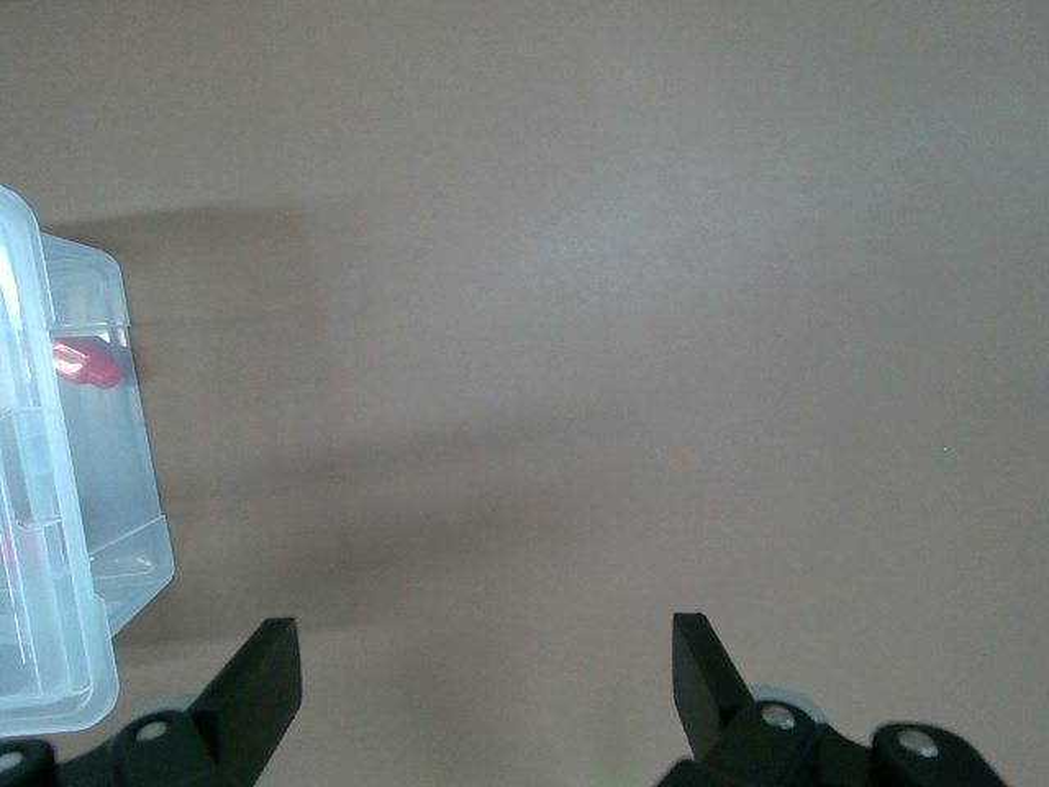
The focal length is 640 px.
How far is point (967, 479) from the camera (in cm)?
61.4
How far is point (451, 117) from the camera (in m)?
0.583
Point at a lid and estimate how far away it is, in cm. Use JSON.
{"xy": [56, 646], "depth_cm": 46.9}
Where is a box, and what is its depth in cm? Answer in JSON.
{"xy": [86, 581], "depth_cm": 46.7}
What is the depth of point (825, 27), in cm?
56.8
